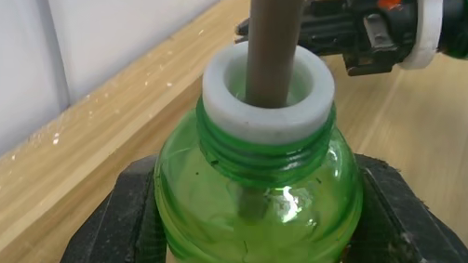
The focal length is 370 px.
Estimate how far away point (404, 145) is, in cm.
27.2
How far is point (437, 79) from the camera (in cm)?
32.2
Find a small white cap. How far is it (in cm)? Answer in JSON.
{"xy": [291, 123], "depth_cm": 5.7}
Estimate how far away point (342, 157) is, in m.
0.07
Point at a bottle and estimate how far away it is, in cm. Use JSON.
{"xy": [259, 196], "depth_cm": 6.5}
